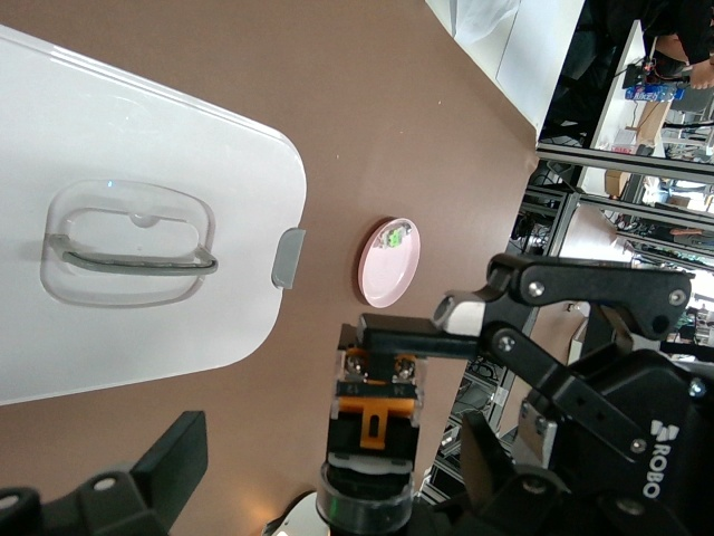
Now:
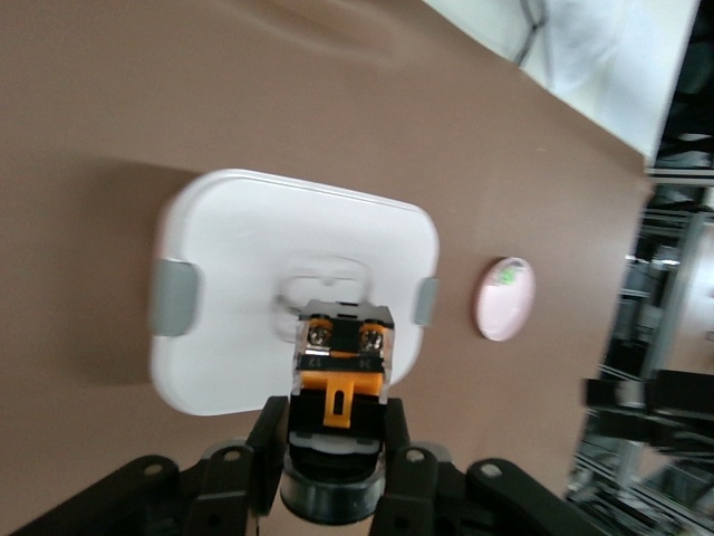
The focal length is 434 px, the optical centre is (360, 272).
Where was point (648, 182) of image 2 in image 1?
[535, 156]
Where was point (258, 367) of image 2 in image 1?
[21, 341]
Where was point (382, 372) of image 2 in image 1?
moved
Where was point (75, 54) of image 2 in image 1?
out of view
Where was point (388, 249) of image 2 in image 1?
[240, 185]
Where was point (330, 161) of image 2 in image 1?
[175, 65]
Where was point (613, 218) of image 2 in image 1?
[501, 188]
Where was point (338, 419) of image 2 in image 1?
moved
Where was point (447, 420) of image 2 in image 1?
[322, 392]
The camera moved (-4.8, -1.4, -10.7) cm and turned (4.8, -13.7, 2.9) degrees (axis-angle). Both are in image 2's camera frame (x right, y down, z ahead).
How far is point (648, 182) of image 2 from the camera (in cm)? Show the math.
Same point in image 1: (535, 156)
Lens distortion: small
Without the rotation = (535, 156) rotated by (-4.8, 13.7, -2.9) degrees = (659, 169)
Shift in y = 169 - 182 = -13 px
Pixels from centre = 169 - 272 = -103 px
Depth = (focal length · move down - pixels from centre · move ahead) / shift = (434 · (-1.4) - (-103) · (-10.7)) / (-13) = (-607.6 - 1102.1) / (-13) = -1709.7 / (-13) = 131.5 cm
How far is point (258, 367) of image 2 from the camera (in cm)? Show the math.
Same point in image 1: (21, 341)
Lens distortion: small
Without the rotation = (21, 341) rotated by (-4.8, 13.7, -2.9) degrees = (164, 380)
Shift in x = 164 - 258 = -94 px
Pixels from centre = 164 - 360 = -196 px
Depth = (focal length · move right - pixels from centre · move ahead) / shift = (434 · (-4.8) - (-196) · (-10.7)) / (-94) = (-2083.2 - 2097.2) / (-94) = -4180.4 / (-94) = 44.5 cm
